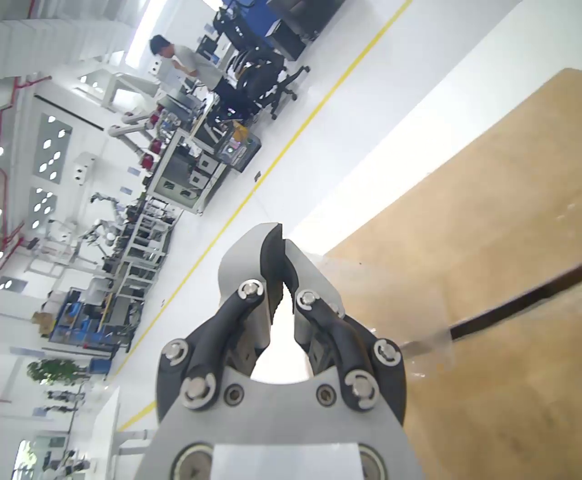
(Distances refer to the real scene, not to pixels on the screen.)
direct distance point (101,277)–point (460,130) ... 5.95 meters.
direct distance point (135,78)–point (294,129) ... 4.80 meters.
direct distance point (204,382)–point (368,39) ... 2.56 meters.
